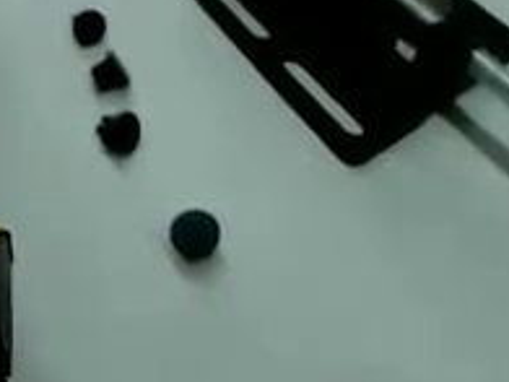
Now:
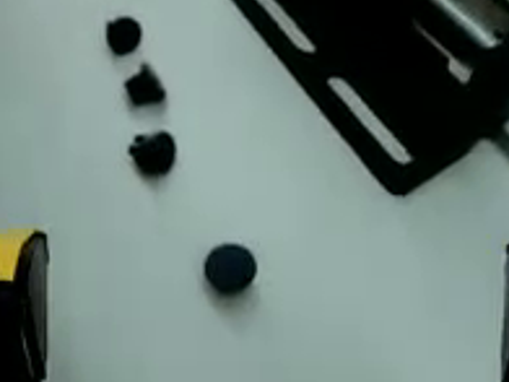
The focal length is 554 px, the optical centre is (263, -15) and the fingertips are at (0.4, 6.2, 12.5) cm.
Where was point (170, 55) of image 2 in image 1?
[133, 45]
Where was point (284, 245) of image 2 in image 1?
[246, 214]
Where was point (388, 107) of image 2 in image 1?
[340, 86]
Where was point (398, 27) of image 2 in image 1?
[348, 12]
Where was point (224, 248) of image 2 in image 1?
[188, 214]
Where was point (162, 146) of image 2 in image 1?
[127, 125]
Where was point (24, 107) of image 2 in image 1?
out of view
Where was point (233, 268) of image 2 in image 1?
[198, 233]
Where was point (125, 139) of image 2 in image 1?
[92, 120]
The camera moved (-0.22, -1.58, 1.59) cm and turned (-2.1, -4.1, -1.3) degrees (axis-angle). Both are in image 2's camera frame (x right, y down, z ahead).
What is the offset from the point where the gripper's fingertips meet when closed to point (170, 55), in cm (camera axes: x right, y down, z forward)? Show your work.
In image 1: (133, 45)
Lens distortion: small
Without the rotation = (133, 45) rotated by (2.1, 4.1, 1.3) degrees = (173, 21)
Parallax in y = 21 − 55 = -34 px
Pixels from centre = 21 − (-15) = 36 px
Depth = (focal length × move down − pixels from centre × move ahead) / parallax = (554 × (-1.58) − 36 × 1.59) / (-34) = (-875.32 − 57.24) / (-34) = -932.56 / (-34) = 27.4 cm
Right of the camera = (x − centre x) × depth / focal length = (170 − 263) × 27.4 / 554 = -4.6 cm
Down from the camera = (y − centre y) × depth / focal length = (55 − (-15)) × 27.4 / 554 = 3.5 cm
Offset = (right, down, depth) − fingertips = (-4.6, 3.5, 27.4) − (0.4, 6.2, 12.5) = (-5.0, -2.7, 14.9) cm
Is that point where the fingertips would close? no
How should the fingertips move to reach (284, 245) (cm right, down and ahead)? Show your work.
In image 1: (246, 214)
Lens distortion: too large to triangulate
Depth ≈ 19.6 cm
Right of the camera ≈ 0.8 cm
Down from the camera ≈ 10.0 cm
Offset = (right, down, depth) − fingertips = (0.8, 10.0, 19.6) − (0.4, 6.2, 12.5) = (0.4, 3.8, 7.1) cm
Is that point where the fingertips would close? no
